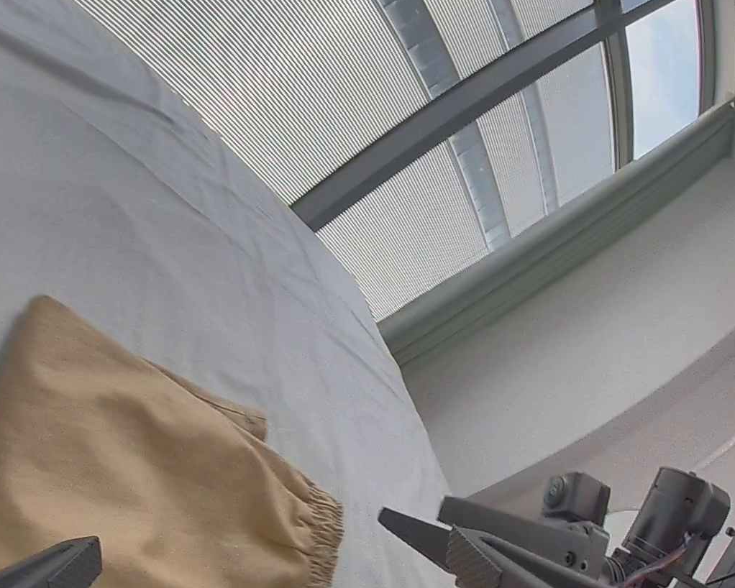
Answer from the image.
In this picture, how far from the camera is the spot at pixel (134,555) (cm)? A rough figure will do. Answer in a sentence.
From where the picture was taken, the spot at pixel (134,555) is about 10 cm away.
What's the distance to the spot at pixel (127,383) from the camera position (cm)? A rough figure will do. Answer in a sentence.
The spot at pixel (127,383) lies at roughly 17 cm from the camera.
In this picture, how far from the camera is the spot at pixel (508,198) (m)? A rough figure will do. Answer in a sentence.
The camera is separated from the spot at pixel (508,198) by 1.74 m.
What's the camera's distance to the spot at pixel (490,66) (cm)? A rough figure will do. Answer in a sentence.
Measured from the camera, the spot at pixel (490,66) is 138 cm away.
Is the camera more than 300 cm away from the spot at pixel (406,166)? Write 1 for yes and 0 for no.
0
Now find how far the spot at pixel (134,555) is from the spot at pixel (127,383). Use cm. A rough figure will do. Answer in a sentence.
The direct distance between the spot at pixel (127,383) and the spot at pixel (134,555) works out to 9 cm.
